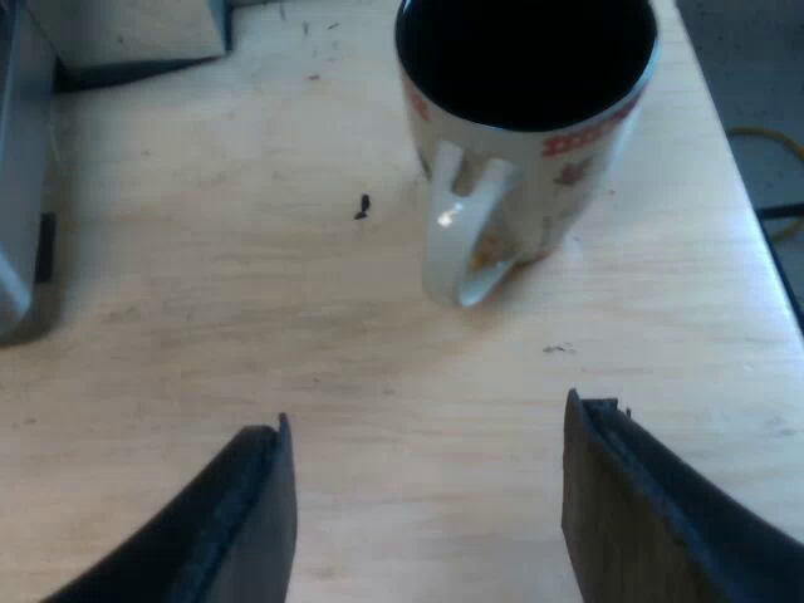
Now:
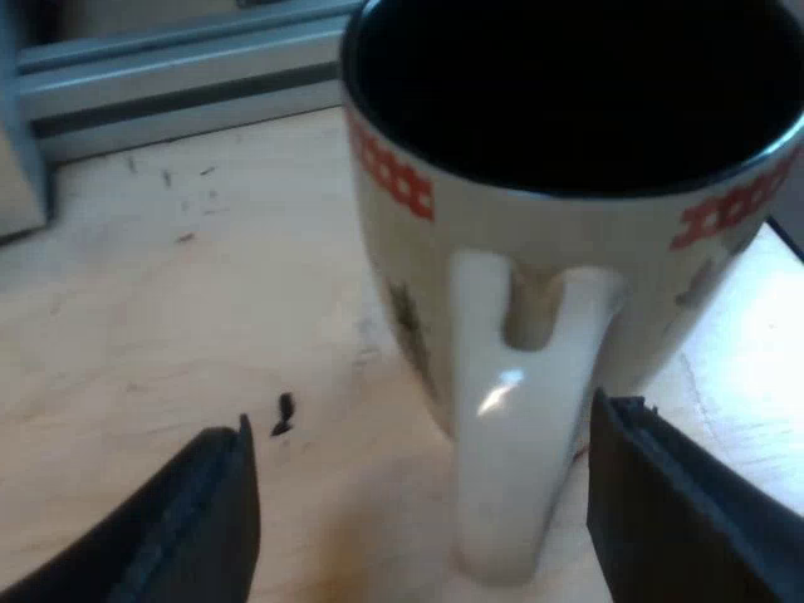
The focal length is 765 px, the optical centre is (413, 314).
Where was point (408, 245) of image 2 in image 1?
[422, 131]
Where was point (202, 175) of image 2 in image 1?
[329, 28]
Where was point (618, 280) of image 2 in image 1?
[516, 167]
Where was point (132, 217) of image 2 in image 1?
[281, 56]
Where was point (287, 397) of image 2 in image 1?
[366, 197]
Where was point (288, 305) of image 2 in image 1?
[374, 135]
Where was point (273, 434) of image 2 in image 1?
[355, 218]
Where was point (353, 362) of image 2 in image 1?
[408, 179]
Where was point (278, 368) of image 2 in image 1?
[362, 177]
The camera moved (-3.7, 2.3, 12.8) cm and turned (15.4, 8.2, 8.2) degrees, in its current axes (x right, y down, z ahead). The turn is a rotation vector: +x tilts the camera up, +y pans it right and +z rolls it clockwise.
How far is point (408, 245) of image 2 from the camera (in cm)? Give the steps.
Match in image 1: (422, 131)
Lens distortion: small
Without the rotation = (422, 131) rotated by (-15.4, -8.2, -8.2) degrees = (302, 347)
Shift in x = 302 - 408 = -106 px
Pixels from centre = 302 - 413 = -111 px
Depth = (focal length × move right - pixels from centre × move ahead) / shift = (765 × (-3.7) - (-111) × 12.8) / (-106) = (-2830.5 - (-1420.8)) / (-106) = -1409.7 / (-106) = 13.3 cm
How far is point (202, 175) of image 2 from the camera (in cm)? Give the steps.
Match in image 1: (329, 28)
Lens distortion: small
Without the rotation = (329, 28) rotated by (-15.4, -8.2, -8.2) degrees = (199, 262)
Shift in y = 262 - 175 = 87 px
Pixels from centre = 262 - 314 = -52 px
Depth = (focal length × move down - pixels from centre × move ahead) / shift = (765 × 2.3 - (-52) × 12.8) / 87 = (1759.5 - (-665.6)) / 87 = 2425.1 / 87 = 27.9 cm
